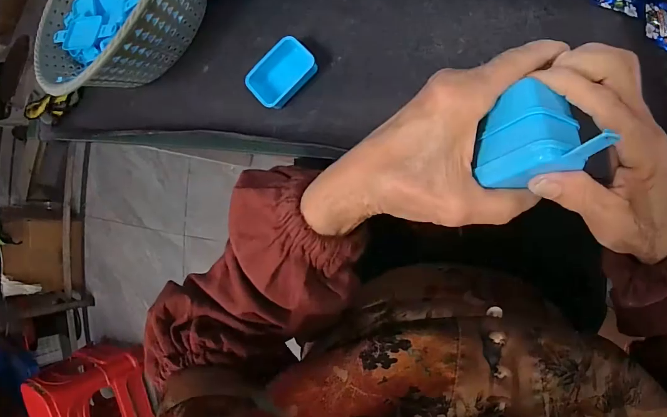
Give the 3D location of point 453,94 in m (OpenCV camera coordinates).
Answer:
(0.052, -0.051, 0.158)

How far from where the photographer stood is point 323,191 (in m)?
0.207

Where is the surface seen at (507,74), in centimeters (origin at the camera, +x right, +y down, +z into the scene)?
(7.9, -6.3, 15.8)

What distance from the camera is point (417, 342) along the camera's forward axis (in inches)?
9.10

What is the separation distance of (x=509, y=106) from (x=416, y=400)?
0.557 feet

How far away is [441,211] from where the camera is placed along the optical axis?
175 millimetres

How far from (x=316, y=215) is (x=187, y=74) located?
10.09 inches

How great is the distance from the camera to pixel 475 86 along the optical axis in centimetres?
15.7

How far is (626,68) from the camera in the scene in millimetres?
144

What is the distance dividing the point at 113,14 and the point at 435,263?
43.9 centimetres

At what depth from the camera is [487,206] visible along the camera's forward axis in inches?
6.84

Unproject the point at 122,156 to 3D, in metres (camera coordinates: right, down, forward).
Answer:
(-0.870, -0.200, 1.385)

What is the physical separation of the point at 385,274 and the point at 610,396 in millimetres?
237

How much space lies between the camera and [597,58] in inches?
5.83

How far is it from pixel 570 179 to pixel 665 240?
7.3cm

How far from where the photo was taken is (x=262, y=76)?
1.020ft

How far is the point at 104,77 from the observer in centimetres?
31.1
